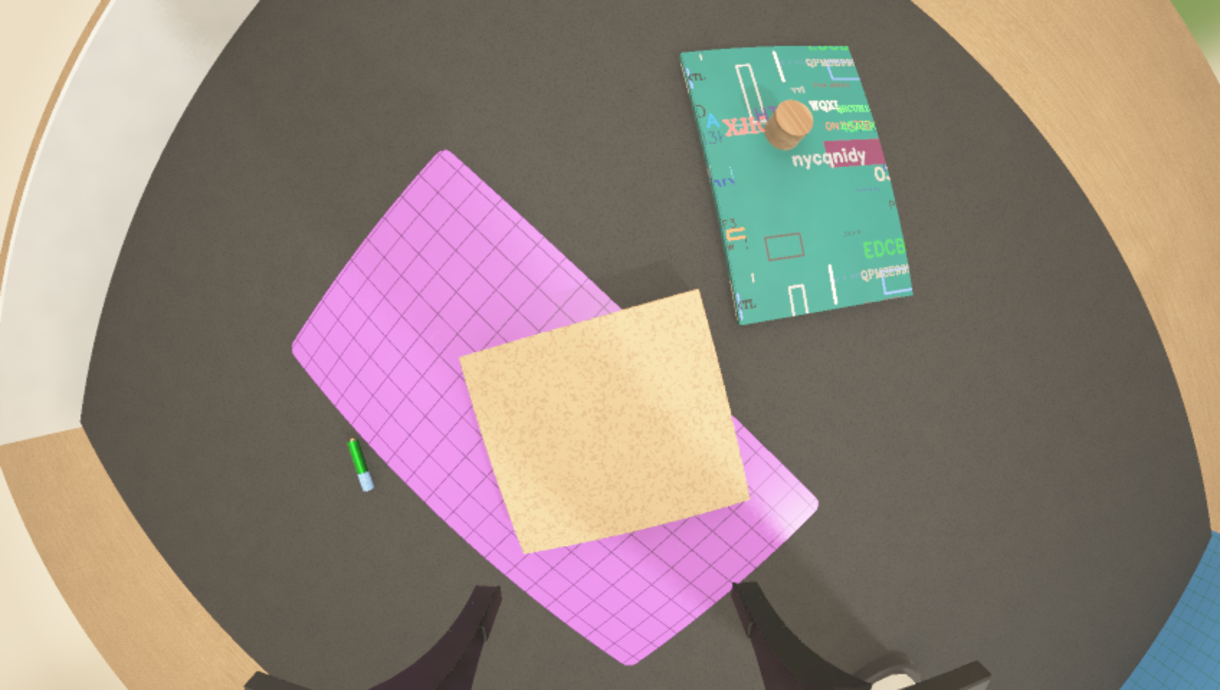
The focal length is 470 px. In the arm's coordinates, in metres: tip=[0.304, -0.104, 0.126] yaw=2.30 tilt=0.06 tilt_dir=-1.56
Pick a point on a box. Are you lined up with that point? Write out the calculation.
Box: pixel (607, 424)
Where the gripper would land: (626, 424)
Error right in the picture ≈ -0.012 m
Error up in the picture ≈ 0.000 m
Picture right, in the arm's axes = (cos(yaw), sin(yaw)) = (cos(2.30), sin(2.30)) = (-0.666, 0.746)
Picture up, in the arm's axes = (-sin(yaw), cos(yaw)) = (-0.746, -0.666)
Move = error right · picture right + error up · picture up = -0.012 · (-0.666, 0.746) + 0.000 · (-0.746, -0.666) = (0.008, -0.009) m
New position = tip + move = (0.304, -0.104) + (0.008, -0.009) = (0.312, -0.113) m
Length of the move = √(0.008² + (-0.009)²) = 0.012 m
Lined up (within 0.02 m)? 0.012 < 0.02, so yes
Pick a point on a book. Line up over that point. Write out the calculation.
Book: pixel (802, 196)
Where the gripper would land: (626, 424)
Error right in the picture ≈ 0.133 m
Error up in the picture ≈ 0.161 m
Picture right, in the arm's axes = (cos(yaw), sin(yaw)) = (cos(2.30), sin(2.30)) = (-0.666, 0.746)
Picture up, in the arm's axes = (-sin(yaw), cos(yaw)) = (-0.746, -0.666)
Move = error right · picture right + error up · picture up = 0.133 · (-0.666, 0.746) + 0.161 · (-0.746, -0.666) = (-0.209, -0.008) m
New position = tip + move = (0.304, -0.104) + (-0.209, -0.008) = (0.095, -0.112) m
Length of the move = √((-0.209)² + (-0.008)²) = 0.209 m
Lined up before moving (within 0.02 m)? 0.209 ≥ 0.02, so no
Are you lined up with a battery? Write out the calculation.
Battery: pixel (360, 465)
Where the gripper would land: (626, 424)
Error right in the picture ≈ -0.221 m
Error up in the picture ≈ -0.045 m
Picture right, in the arm's axes = (cos(yaw), sin(yaw)) = (cos(2.30), sin(2.30)) = (-0.666, 0.746)
Picture up, in the arm's axes = (-sin(yaw), cos(yaw)) = (-0.746, -0.666)
Move = error right · picture right + error up · picture up = -0.221 · (-0.666, 0.746) + (-0.045) · (-0.746, -0.666) = (0.181, -0.135) m
New position = tip + move = (0.304, -0.104) + (0.181, -0.135) = (0.485, -0.239) m
Length of the move = √(0.181² + (-0.135)²) = 0.226 m
Lined up (within 0.02 m)? 0.226 ≥ 0.02, so no
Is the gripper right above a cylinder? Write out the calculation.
Cylinder: pixel (789, 124)
Where the gripper would land: (626, 424)
Error right in the picture ≈ 0.117 m
Error up in the picture ≈ 0.206 m
Picture right, in the arm's axes = (cos(yaw), sin(yaw)) = (cos(2.30), sin(2.30)) = (-0.666, 0.746)
Picture up, in the arm's axes = (-sin(yaw), cos(yaw)) = (-0.746, -0.666)
Move = error right · picture right + error up · picture up = 0.117 · (-0.666, 0.746) + 0.206 · (-0.746, -0.666) = (-0.232, -0.050) m
New position = tip + move = (0.304, -0.104) + (-0.232, -0.050) = (0.072, -0.154) m
Length of the move = √((-0.232)² + (-0.050)²) = 0.237 m
Lined up (within 0.02 m)? 0.237 ≥ 0.02, so no
